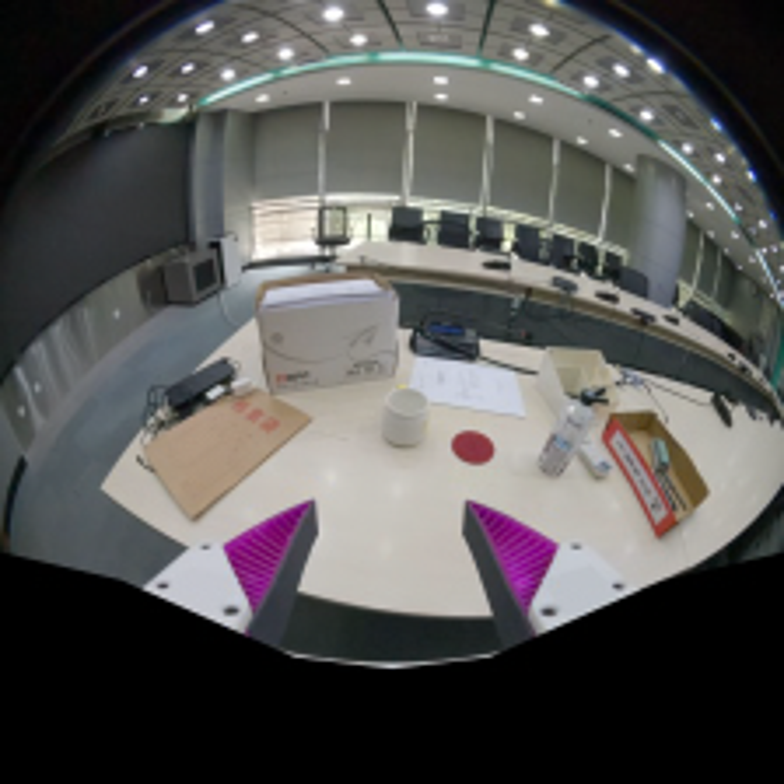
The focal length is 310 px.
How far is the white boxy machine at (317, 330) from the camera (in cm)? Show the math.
Physical size: about 31.4 cm
Opposite edges: (259, 338), (398, 321)
Size in pixels = sqrt((398 - 259)^2 + (338 - 321)^2) = 140 px
Distance from the camera = focal length * physical size / size in pixels = 310 * 31.4 / 140 = 69.5 cm
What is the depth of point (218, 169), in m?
2.874
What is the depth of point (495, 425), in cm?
66.7
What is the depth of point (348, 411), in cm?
67.4
